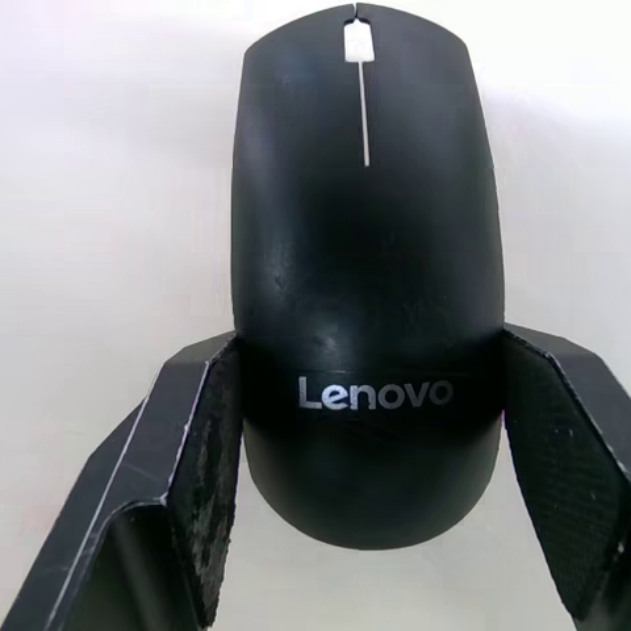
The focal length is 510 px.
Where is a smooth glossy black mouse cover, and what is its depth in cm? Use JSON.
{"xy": [367, 266], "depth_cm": 8.4}
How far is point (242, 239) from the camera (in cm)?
9.6
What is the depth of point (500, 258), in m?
0.095
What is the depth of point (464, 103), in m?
0.099
